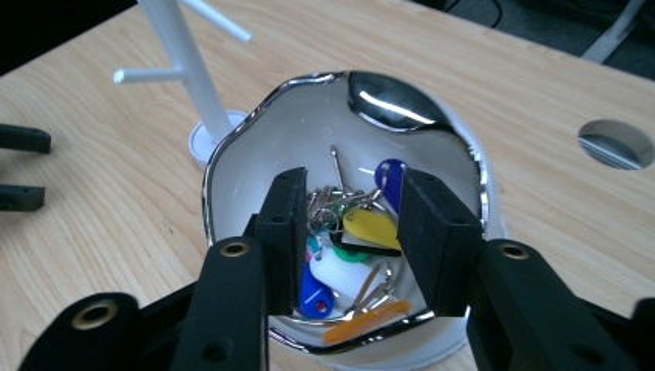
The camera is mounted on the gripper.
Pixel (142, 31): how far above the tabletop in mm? 0 mm
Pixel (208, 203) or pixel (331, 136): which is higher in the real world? pixel (208, 203)
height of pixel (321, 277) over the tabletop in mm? 26 mm
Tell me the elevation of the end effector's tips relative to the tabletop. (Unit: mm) 115 mm
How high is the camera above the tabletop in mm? 213 mm
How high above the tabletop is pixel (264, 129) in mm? 81 mm
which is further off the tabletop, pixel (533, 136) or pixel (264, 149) pixel (264, 149)
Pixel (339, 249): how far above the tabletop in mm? 32 mm
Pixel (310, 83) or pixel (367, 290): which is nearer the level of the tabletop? pixel (367, 290)
